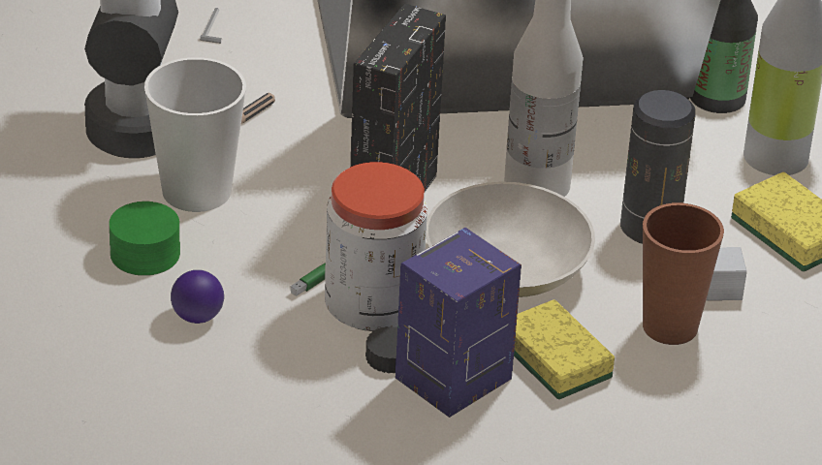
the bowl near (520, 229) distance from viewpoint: 2.27 m.
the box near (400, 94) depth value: 2.18 m.
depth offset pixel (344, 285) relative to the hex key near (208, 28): -0.36 m.
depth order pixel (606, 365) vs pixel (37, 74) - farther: Pixel (37, 74).
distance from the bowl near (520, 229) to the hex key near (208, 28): 0.42 m.
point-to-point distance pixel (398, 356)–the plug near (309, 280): 0.14 m.
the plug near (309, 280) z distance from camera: 2.20 m.
